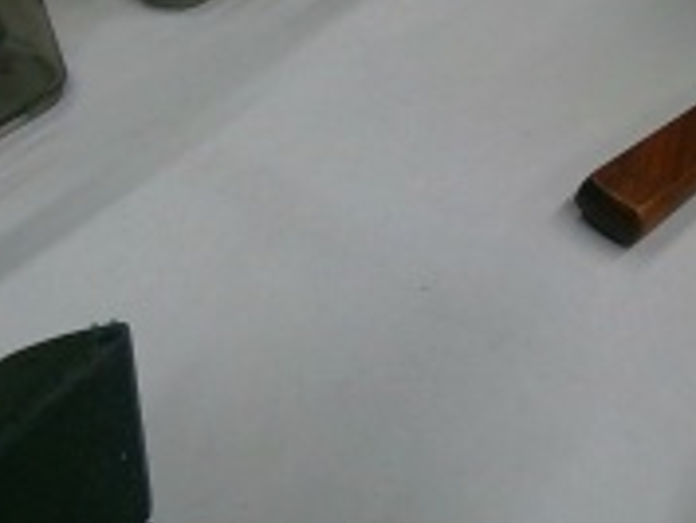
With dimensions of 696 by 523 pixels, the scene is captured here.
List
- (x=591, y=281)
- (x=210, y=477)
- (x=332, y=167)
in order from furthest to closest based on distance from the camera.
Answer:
(x=332, y=167), (x=591, y=281), (x=210, y=477)

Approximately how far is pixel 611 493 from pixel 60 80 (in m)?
0.144

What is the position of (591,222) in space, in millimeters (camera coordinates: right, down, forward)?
(51, -8, 173)

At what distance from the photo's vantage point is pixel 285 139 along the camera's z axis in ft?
0.626

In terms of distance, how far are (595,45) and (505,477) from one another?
0.125 m

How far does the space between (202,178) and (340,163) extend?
28 millimetres

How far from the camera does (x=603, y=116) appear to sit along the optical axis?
19.6 cm

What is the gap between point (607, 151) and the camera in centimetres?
18.8

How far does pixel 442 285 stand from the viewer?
16.3 centimetres

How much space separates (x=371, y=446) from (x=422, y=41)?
114 millimetres

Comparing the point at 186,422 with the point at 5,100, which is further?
the point at 5,100

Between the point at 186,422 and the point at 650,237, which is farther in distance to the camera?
the point at 650,237

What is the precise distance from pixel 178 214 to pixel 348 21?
0.074 m

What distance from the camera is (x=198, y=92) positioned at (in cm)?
20.2

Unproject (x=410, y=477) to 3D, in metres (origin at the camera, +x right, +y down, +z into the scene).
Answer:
(0.010, 0.035, 0.137)

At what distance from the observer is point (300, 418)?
0.145 meters

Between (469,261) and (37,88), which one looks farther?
(37,88)

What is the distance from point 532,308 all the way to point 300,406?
0.047m

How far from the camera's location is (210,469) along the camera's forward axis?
0.456 feet

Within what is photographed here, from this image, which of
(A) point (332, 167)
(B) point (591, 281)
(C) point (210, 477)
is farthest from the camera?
(A) point (332, 167)

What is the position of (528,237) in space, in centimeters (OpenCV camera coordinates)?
(3.7, -0.5, 17.1)

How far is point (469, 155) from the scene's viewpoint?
187 mm

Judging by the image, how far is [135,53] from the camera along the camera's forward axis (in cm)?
21.1
